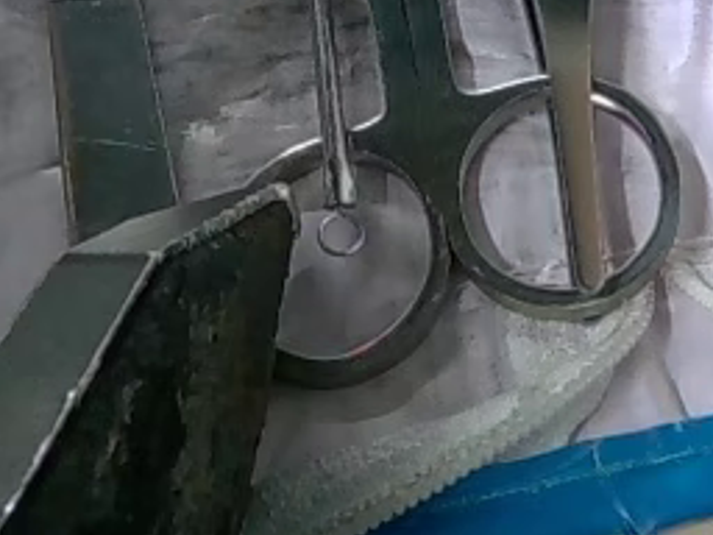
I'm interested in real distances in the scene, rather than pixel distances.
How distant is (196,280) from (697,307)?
4.9cm

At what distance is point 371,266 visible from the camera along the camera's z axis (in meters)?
0.109

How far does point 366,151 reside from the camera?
11.5 cm

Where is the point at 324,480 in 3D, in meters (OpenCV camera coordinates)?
(-0.002, 0.018, 0.099)

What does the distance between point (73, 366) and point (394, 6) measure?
0.227 feet

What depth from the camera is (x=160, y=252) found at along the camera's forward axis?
78 millimetres

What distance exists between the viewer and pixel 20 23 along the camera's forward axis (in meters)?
0.129

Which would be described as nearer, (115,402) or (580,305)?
(115,402)

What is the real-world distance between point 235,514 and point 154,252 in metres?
0.022

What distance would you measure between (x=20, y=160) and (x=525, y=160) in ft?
0.168

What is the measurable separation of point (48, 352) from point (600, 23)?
76 mm

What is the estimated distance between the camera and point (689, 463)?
96 millimetres

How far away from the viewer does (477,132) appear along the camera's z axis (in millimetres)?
114

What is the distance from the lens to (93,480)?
68 mm

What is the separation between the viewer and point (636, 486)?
0.097 meters

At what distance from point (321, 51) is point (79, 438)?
2.62 inches

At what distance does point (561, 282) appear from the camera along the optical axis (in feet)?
0.347

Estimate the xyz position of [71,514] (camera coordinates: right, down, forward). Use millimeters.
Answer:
(-15, 13, 66)

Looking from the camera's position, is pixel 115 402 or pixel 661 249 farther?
pixel 661 249

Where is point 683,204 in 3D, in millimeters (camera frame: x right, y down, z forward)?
(33, -6, 107)
